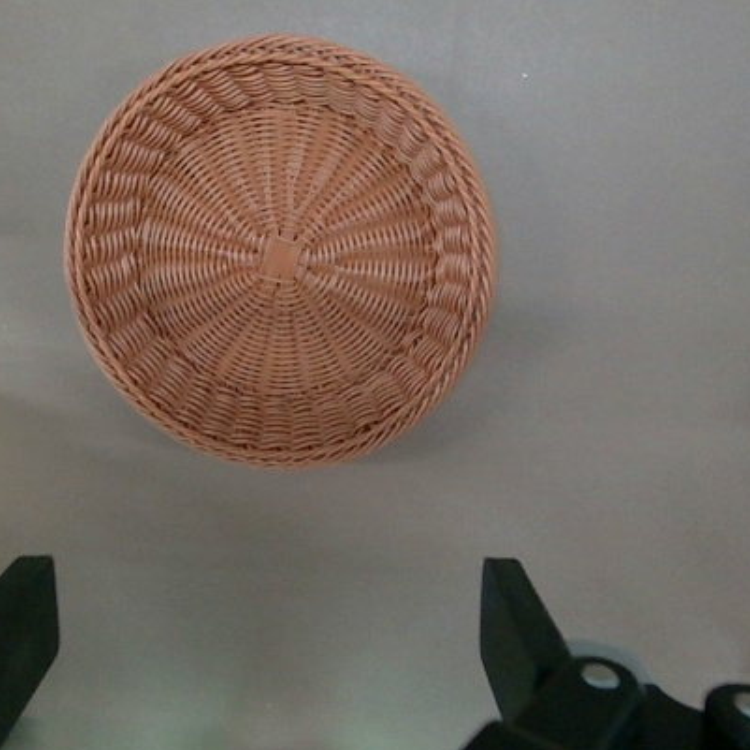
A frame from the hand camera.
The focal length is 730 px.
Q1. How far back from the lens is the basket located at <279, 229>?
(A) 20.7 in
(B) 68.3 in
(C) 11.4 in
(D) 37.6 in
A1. A

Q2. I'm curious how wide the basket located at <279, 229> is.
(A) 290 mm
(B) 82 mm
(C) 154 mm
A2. A

